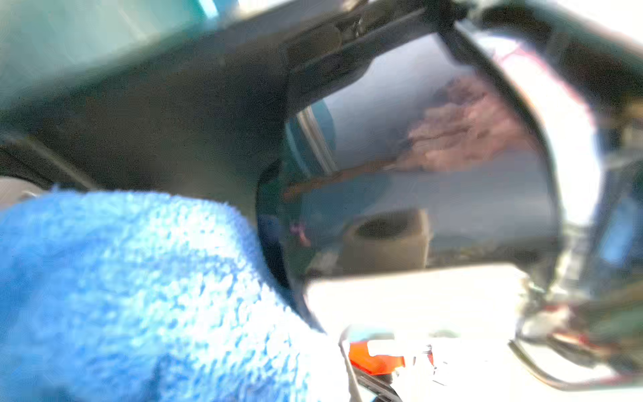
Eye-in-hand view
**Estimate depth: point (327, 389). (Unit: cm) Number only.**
5.0

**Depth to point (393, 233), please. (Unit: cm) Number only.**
4.4

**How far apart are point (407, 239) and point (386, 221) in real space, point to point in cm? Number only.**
0.5

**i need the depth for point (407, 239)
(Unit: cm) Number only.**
4.4

